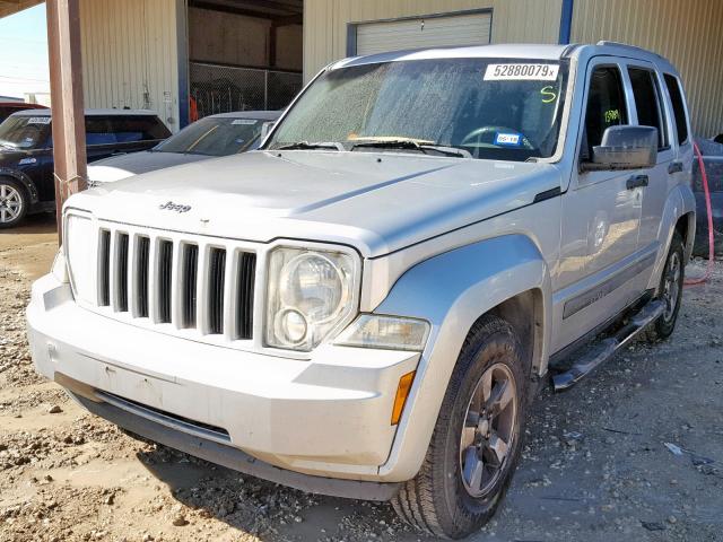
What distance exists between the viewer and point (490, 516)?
293cm

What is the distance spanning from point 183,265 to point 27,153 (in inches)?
372

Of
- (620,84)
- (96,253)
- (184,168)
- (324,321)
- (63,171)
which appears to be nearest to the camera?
(324,321)

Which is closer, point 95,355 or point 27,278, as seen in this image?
point 95,355

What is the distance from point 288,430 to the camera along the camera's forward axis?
222 centimetres

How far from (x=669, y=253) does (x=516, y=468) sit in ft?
8.12

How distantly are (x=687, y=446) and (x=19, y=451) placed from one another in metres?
3.33

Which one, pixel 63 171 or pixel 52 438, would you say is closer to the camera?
pixel 52 438

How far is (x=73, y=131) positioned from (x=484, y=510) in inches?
199

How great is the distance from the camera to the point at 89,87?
59.4ft

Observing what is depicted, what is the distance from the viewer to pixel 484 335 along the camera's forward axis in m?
2.64

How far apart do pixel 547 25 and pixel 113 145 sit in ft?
22.0

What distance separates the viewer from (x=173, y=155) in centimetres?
897

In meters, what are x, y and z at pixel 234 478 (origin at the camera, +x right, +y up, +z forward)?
(-0.57, -0.93, 3.26)

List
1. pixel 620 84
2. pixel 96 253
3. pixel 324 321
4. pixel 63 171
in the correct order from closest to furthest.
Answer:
pixel 324 321 → pixel 96 253 → pixel 620 84 → pixel 63 171

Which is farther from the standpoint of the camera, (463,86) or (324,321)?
(463,86)

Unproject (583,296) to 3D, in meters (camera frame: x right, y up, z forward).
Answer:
(1.10, -0.13, 3.59)

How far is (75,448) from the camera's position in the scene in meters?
3.51

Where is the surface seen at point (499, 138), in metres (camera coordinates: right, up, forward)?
(0.66, 0.63, 3.46)

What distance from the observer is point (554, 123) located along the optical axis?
136 inches

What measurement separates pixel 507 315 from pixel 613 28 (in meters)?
8.55

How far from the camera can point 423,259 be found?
2422mm

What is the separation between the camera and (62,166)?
6.47 metres
